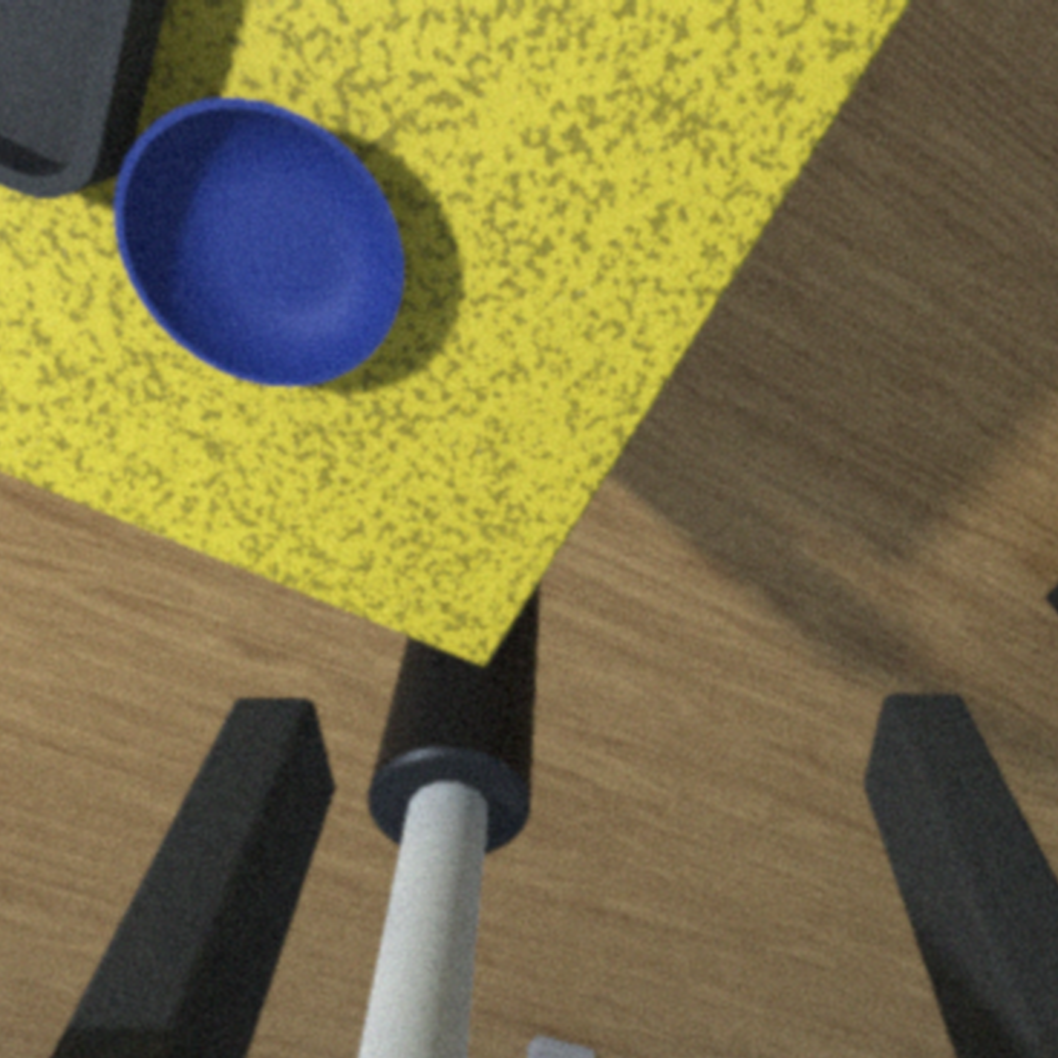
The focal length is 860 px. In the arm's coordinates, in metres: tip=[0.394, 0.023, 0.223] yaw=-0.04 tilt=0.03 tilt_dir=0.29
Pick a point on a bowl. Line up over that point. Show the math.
Bowl: pixel (258, 243)
Going straight down, the gripper lands at: (581, 324)
Error right in the picture ≈ -0.122 m
Error up in the picture ≈ 0.033 m
Picture right, in the arm's axes = (cos(yaw), sin(yaw)) = (cos(-0.04), sin(-0.04)) = (0.999, -0.040)
Picture up, in the arm's axes = (-sin(yaw), cos(yaw)) = (0.040, 0.999)
Move = error right × picture right + error up × picture up = -0.122 × (0.999, -0.040) + 0.033 × (0.040, 0.999) = (-0.121, 0.038) m
Goal = tip + move = (0.394, 0.023) + (-0.121, 0.038) = (0.273, 0.061) m
Length of the move = √((-0.121)² + 0.038²) = 0.127 m
Lined up before moving (within 0.02 m)? 0.127 ≥ 0.02, so no
